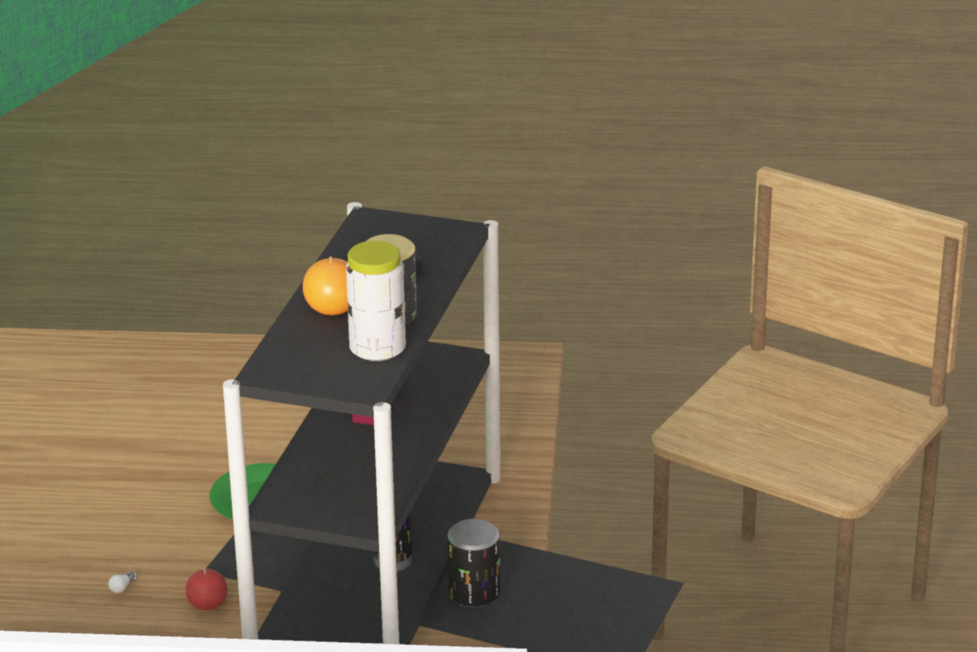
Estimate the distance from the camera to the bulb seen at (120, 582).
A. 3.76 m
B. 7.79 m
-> A. 3.76 m
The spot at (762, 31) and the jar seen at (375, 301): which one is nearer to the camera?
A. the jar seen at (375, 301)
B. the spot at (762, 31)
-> A. the jar seen at (375, 301)
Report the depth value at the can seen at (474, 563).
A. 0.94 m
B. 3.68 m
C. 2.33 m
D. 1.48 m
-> B. 3.68 m
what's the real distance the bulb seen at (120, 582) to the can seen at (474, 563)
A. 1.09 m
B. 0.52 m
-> B. 0.52 m
